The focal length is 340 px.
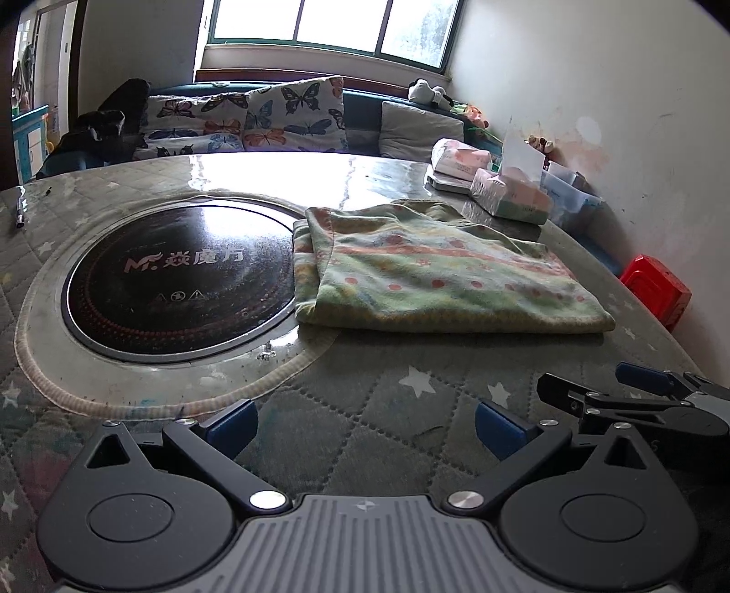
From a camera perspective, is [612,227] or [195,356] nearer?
[195,356]

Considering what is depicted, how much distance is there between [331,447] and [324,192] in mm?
350

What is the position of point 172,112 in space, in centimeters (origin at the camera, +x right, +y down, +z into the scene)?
(-103.0, -110.6, 132.5)

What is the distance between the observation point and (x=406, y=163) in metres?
0.64

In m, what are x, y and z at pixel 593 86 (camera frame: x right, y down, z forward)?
(1.310, -1.365, 1.285)

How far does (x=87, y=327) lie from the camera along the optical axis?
190 mm

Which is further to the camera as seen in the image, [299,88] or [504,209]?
[299,88]

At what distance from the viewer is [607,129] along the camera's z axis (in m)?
1.31

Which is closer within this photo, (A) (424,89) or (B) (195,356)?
(B) (195,356)

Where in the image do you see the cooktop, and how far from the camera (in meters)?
(178, 277), 0.249 meters

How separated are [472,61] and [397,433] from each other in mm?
3074

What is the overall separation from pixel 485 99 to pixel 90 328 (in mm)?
2838

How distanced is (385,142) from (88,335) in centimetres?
205.8

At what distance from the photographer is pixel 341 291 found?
0.773 ft

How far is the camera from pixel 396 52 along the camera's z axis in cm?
224.5

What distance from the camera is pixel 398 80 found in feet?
7.65

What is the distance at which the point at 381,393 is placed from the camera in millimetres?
207

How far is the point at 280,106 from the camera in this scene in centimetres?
154.3
